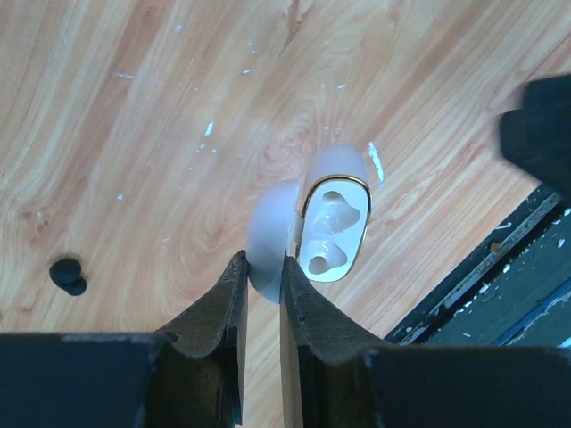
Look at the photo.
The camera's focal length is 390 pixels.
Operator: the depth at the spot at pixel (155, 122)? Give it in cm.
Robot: 21.4
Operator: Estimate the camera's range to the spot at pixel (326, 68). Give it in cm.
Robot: 21.4
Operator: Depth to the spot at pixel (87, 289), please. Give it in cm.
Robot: 26.1
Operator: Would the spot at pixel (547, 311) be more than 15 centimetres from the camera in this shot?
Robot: yes
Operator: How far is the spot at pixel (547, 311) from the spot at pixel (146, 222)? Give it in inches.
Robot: 13.1
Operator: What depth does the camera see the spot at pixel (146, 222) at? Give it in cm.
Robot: 24.3
